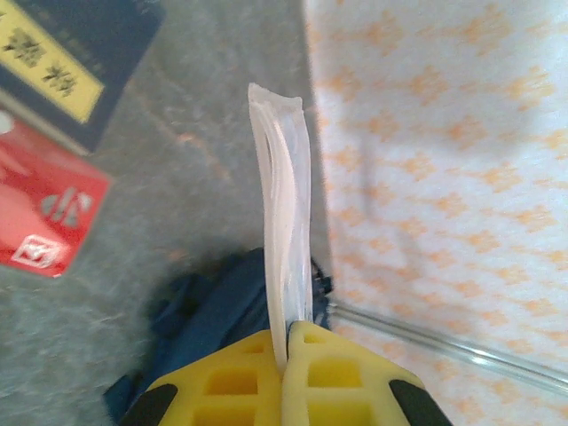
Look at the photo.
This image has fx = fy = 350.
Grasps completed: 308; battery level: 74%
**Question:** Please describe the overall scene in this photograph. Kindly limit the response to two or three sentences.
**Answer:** A yellow gripper holds a thin, whitish, translucent item upright above a grey surface. A dark blue item with a yellow strip and a red item lie on the left, while a white sheet with an orange pattern covers much of the right side. A dark blue fabric item is partly visible behind the gripper.

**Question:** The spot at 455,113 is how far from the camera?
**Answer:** 50.8 cm.

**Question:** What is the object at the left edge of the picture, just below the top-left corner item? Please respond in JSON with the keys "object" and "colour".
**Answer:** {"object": "flat item with pale markings, possibly a packet or box", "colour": "red"}

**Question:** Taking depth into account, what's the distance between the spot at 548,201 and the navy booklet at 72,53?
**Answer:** 63.2 cm.

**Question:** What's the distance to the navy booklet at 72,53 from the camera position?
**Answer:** 21.0 cm.

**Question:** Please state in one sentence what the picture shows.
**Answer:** The picture shows a yellow gripper grasping a thin, pale item over a grey surface, with several coloured objects and a patterned sheet nearby.

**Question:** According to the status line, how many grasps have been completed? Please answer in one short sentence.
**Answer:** A total of 308 grasps have been completed.

